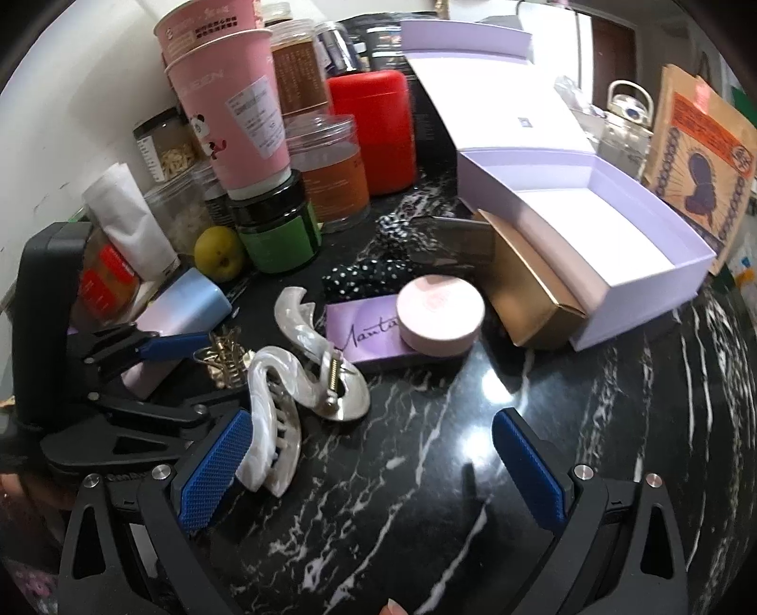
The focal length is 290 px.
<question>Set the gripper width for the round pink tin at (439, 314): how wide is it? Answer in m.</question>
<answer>0.048 m.</answer>
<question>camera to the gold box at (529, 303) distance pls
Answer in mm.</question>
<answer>146 mm.</answer>
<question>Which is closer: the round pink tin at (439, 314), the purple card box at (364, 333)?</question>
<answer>The round pink tin.</answer>
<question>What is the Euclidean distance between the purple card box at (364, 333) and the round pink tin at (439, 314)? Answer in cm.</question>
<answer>5.0 cm.</answer>
